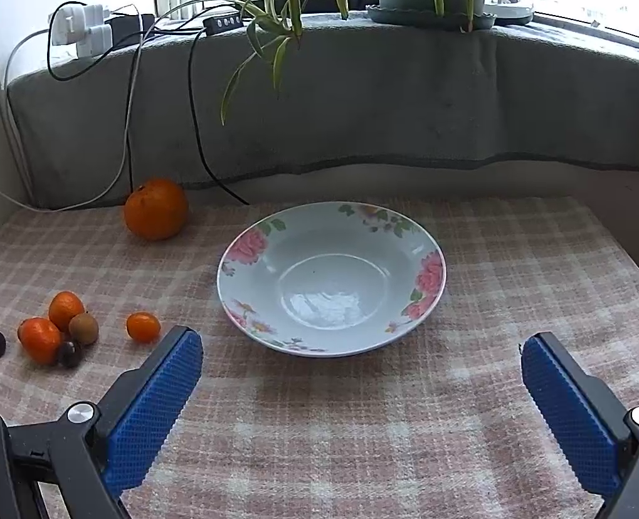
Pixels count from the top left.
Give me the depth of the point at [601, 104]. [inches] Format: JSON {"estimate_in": 13.5}
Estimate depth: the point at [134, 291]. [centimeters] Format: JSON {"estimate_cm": 33.9}
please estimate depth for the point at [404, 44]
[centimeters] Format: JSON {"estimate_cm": 33.9}
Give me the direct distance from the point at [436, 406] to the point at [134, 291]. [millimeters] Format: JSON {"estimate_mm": 280}
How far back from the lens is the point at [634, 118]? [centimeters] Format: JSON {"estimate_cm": 34.3}
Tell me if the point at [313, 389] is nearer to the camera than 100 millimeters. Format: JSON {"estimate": false}
